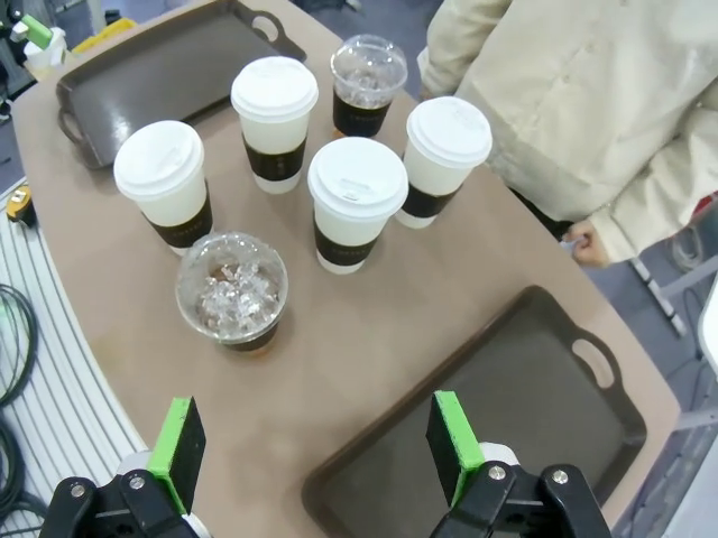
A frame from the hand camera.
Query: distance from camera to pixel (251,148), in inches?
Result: 16.9 inches
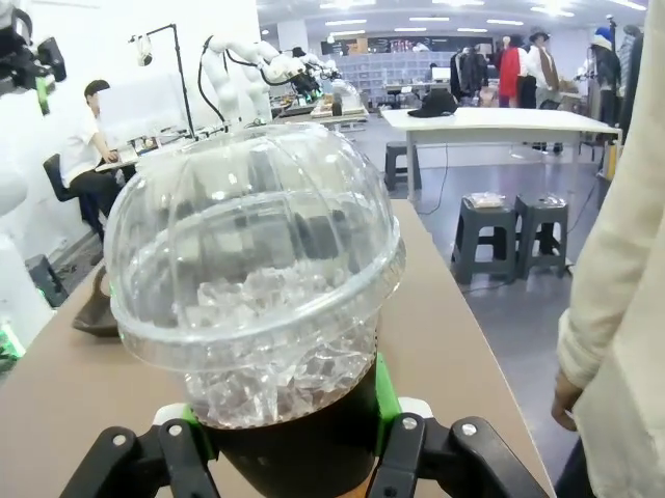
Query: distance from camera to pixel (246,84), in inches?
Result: 85.7 inches
